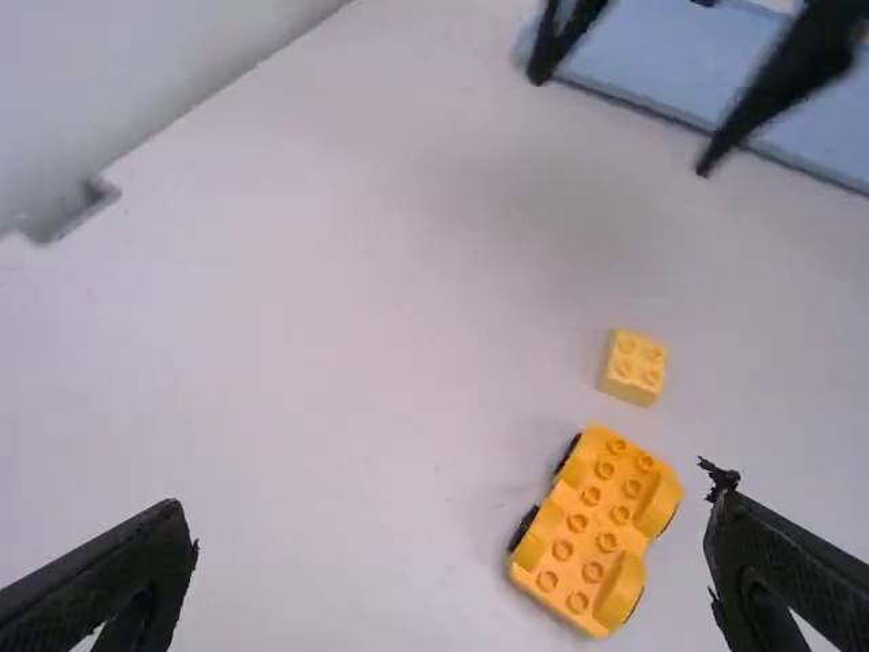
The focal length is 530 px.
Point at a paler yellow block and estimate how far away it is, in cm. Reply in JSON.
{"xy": [634, 367], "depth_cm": 31.4}
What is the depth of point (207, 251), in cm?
36.2
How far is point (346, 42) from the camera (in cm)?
52.2
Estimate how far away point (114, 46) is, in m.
0.386
